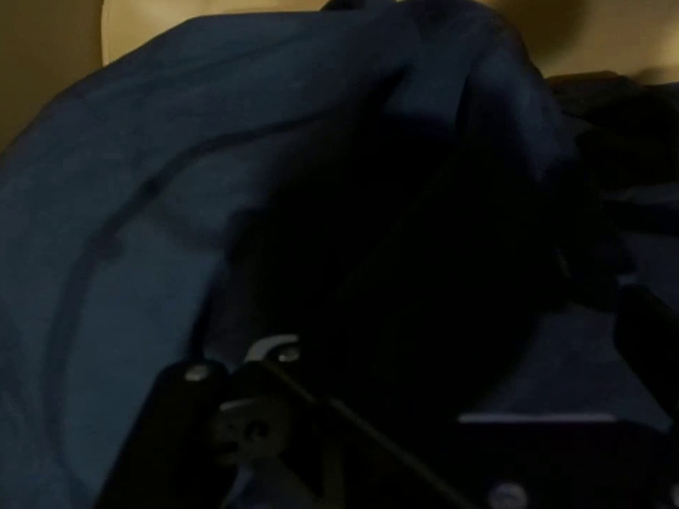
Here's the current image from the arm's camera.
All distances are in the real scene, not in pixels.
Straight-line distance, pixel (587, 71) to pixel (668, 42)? It's about 71 mm.
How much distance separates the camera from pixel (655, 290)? Its depth is about 206 mm.
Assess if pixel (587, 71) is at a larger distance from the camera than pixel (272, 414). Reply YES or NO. YES
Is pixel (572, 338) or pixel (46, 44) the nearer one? Pixel (572, 338) is the nearer one.
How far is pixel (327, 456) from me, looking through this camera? Pixel (327, 456) sits about 97 mm away.
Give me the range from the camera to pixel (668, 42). Roughly 424 mm from the viewpoint.
